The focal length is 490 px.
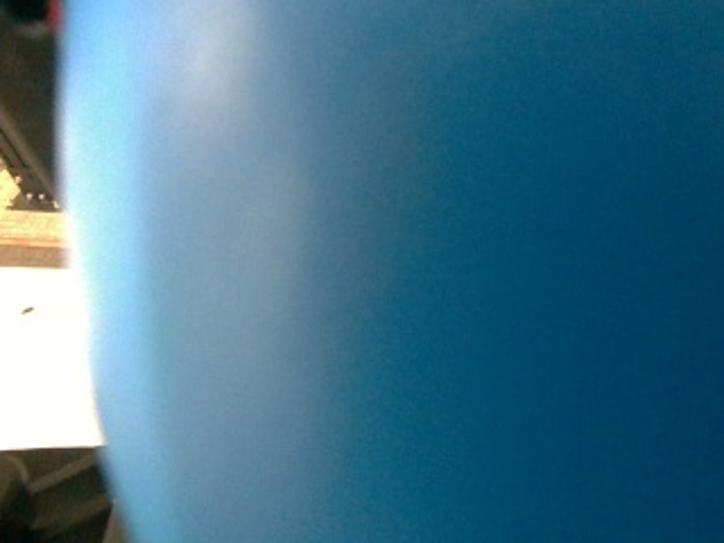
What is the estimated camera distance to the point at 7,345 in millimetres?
811

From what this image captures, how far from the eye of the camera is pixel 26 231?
0.987 m

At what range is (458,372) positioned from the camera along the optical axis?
0.136 ft

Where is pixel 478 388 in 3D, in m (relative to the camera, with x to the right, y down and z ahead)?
(0.010, 0.010, 0.041)

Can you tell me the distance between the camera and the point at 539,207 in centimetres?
3.8

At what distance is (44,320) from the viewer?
33.37 inches

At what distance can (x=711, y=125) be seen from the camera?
0.111ft

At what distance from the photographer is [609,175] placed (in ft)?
0.118

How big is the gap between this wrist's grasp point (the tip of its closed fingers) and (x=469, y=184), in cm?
7.4

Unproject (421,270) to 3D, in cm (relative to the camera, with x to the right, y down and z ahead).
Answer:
(0.5, 0.0, 4.1)

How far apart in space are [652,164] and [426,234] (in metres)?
0.018

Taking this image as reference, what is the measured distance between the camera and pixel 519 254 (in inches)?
1.52

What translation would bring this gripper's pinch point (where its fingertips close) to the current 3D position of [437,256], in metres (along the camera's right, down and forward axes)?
(-0.009, -0.008, -0.071)

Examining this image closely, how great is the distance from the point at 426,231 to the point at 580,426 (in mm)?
20

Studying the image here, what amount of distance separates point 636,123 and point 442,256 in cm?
1.8

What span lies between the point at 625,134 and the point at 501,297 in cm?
1.5

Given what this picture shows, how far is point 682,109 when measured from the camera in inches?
1.34

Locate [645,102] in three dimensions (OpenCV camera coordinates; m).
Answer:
(0.021, -0.012, 0.035)

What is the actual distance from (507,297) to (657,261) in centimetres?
1.1
